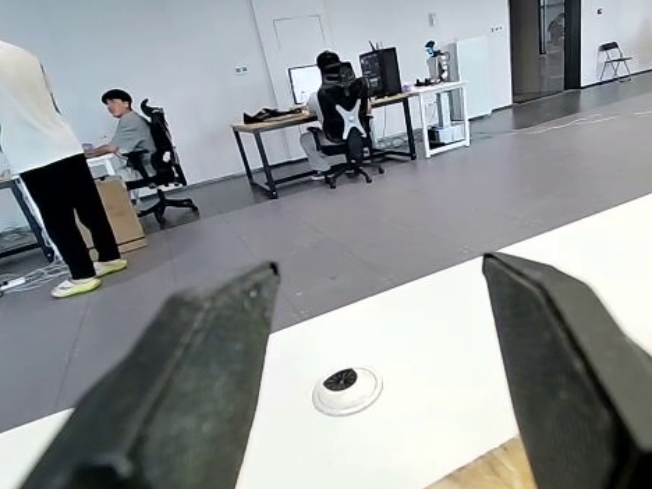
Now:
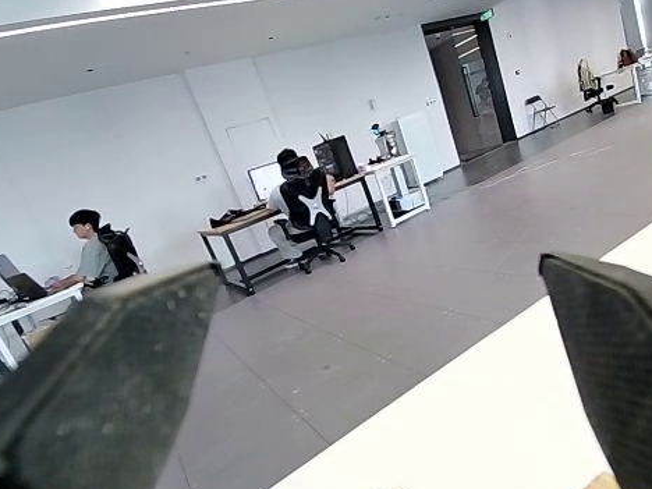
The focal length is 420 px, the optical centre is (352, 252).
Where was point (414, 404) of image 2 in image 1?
[399, 300]
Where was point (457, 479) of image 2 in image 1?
[424, 369]
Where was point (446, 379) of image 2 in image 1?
[438, 283]
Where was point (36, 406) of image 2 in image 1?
on the gripper
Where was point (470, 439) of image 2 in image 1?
[447, 338]
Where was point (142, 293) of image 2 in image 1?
on the gripper
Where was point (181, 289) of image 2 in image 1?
on the gripper
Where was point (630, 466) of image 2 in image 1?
on the gripper
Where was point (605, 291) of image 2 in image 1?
on the gripper
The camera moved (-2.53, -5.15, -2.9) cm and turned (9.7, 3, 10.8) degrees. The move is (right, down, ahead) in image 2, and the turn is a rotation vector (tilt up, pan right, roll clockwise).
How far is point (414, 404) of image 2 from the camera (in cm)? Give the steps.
Match in image 1: (399, 300)
Lens distortion: small
Without the rotation = (399, 300) rotated by (-9.7, -3, -10.8) degrees = (393, 365)
Disparity in y = 365 - 404 = -39 px
Pixels from centre = 365 - 252 = 113 px
Depth = (focal length * move down - pixels from centre * move ahead) / disparity = (420 * (-5.15) - 113 * (-2.9)) / (-39) = (-2163 - (-327.7)) / (-39) = -1835.3 / (-39) = 47.1 cm
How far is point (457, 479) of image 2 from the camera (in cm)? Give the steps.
Match in image 1: (424, 369)
Lens distortion: small
Without the rotation = (424, 369) rotated by (-9.7, -3, -10.8) degrees = (434, 433)
Disparity in y = 433 - 479 = -46 px
Pixels from centre = 433 - 252 = 181 px
Depth = (focal length * move down - pixels from centre * move ahead) / disparity = (420 * (-5.15) - 181 * (-2.9)) / (-46) = (-2163 - (-524.9)) / (-46) = -1638.1 / (-46) = 35.6 cm
